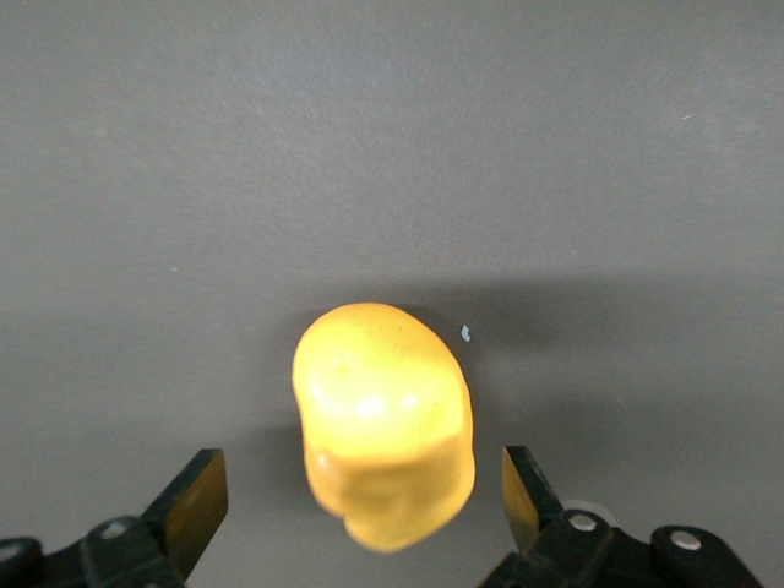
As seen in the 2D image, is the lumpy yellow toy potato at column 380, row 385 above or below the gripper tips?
Above.

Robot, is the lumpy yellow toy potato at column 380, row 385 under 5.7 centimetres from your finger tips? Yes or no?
Yes.

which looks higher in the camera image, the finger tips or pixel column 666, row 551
The finger tips.

